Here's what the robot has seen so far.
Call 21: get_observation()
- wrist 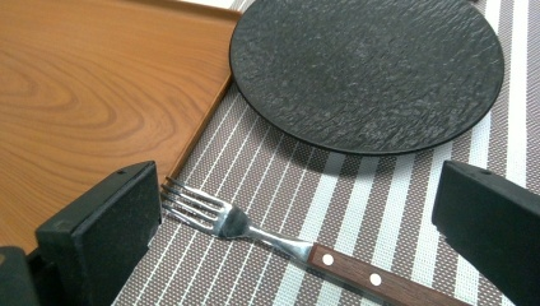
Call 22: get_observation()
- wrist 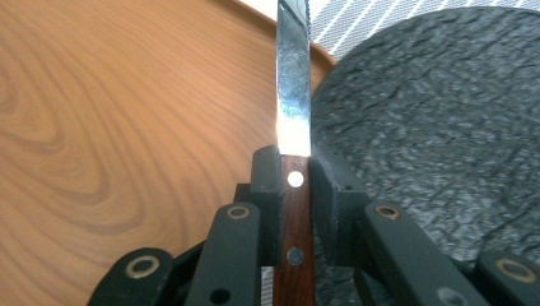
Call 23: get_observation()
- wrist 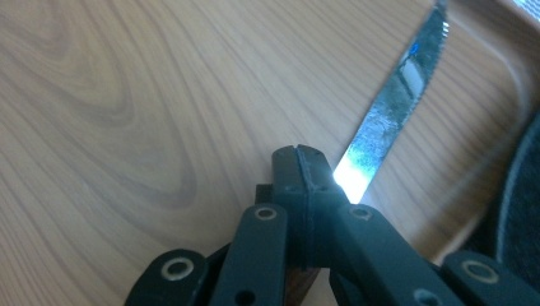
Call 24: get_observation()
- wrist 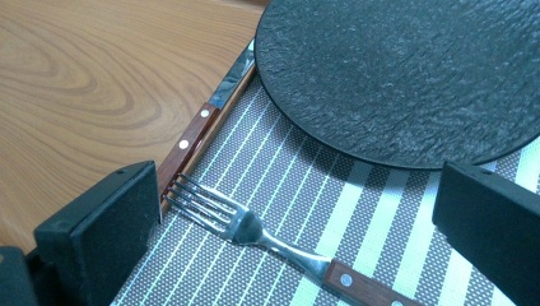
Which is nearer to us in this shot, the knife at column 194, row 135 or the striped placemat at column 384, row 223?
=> striped placemat
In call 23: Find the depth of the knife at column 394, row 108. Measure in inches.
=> 4.5
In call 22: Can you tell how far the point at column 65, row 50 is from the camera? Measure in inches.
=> 7.4
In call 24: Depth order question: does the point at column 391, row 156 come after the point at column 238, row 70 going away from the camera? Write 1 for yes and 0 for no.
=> 0
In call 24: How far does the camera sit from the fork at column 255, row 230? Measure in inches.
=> 6.7
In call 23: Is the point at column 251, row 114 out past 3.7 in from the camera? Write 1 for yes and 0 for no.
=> 1
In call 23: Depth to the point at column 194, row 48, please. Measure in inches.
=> 4.9
